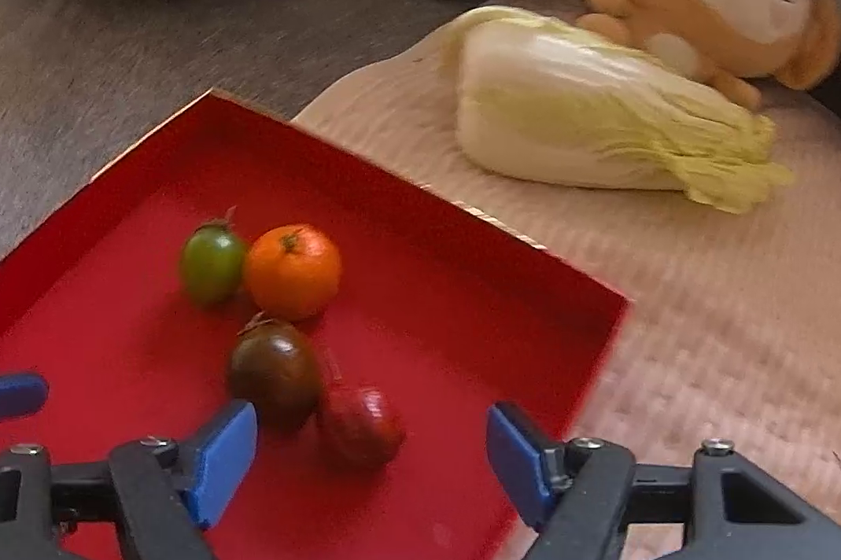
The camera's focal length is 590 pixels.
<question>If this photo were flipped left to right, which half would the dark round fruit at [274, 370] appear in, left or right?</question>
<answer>right</answer>
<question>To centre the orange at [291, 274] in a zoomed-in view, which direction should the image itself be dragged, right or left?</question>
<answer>right</answer>
